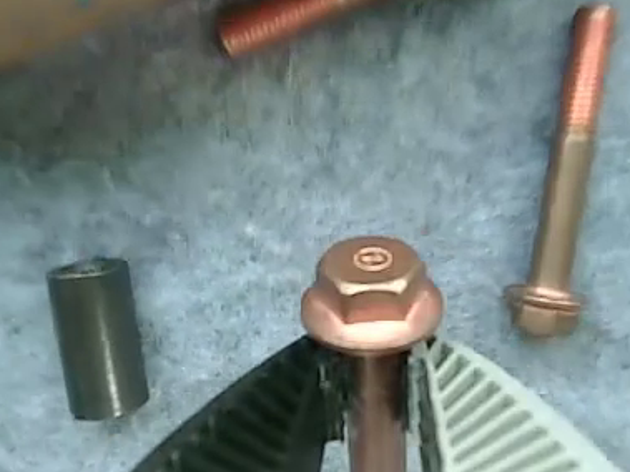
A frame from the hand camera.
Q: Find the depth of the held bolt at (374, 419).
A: About 117 mm.
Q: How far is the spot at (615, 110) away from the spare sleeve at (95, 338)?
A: About 130 mm.
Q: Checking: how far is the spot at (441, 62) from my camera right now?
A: About 172 mm.
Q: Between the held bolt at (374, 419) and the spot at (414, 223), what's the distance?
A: About 72 mm.
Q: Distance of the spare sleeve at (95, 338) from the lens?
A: About 174 mm.
